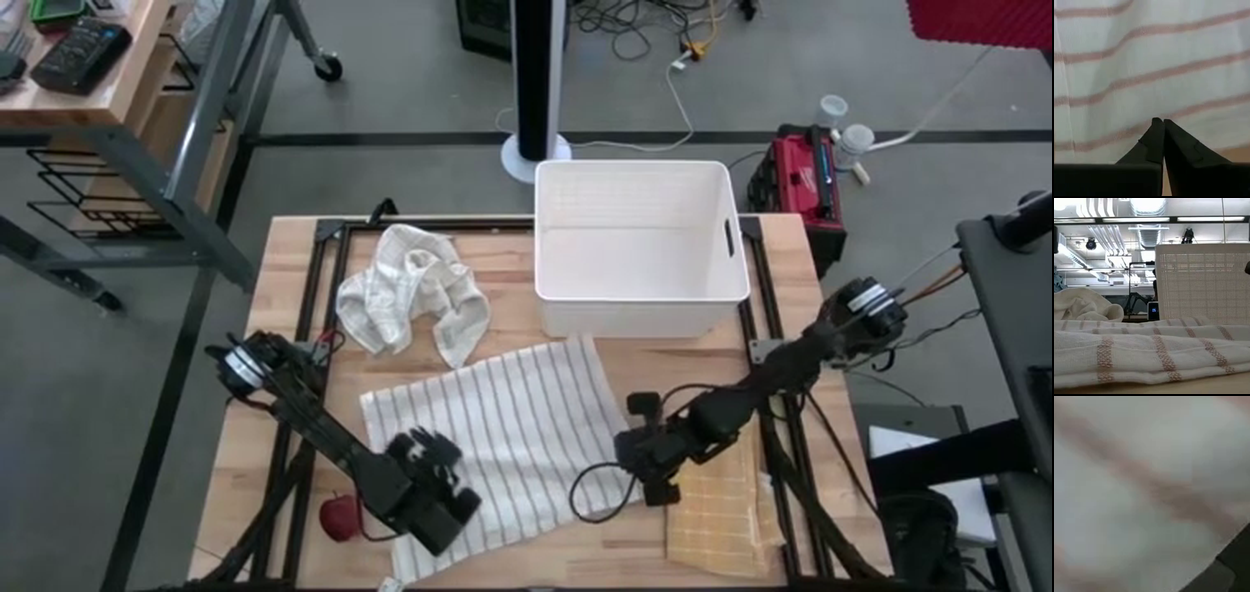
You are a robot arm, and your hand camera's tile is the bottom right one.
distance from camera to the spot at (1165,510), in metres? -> 0.116 m
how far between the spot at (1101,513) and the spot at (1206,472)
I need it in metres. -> 0.030 m
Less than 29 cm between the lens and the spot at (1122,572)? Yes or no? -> Yes
